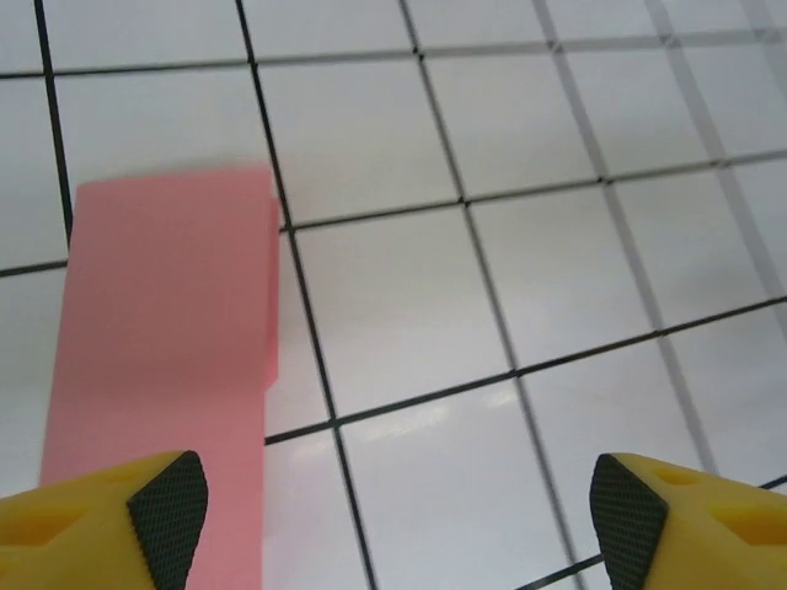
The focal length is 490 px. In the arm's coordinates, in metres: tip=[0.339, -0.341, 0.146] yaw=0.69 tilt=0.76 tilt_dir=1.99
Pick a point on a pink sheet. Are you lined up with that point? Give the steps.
Pink sheet: pixel (165, 365)
Spot straight below the gripper: (321, 448)
Offset right in the picture ≈ -0.073 m
Offset up in the picture ≈ 0.036 m
Picture right, in the arm's axes = (cos(yaw), sin(yaw)) = (cos(0.69), sin(0.69)) = (0.771, 0.637)
Picture up, in the arm's axes = (-sin(yaw), cos(yaw)) = (-0.637, 0.771)
Move = offset right · picture right + offset up · picture up = -0.073 · (0.771, 0.637) + 0.036 · (-0.637, 0.771) = (-0.079, -0.019) m
Target = tip + move = (0.339, -0.341) + (-0.079, -0.019) = (0.260, -0.360) m
Distance to move = √((-0.079)² + (-0.019)²) = 0.081 m
Lined up (within 0.02 m)? 0.081 ≥ 0.02, so no
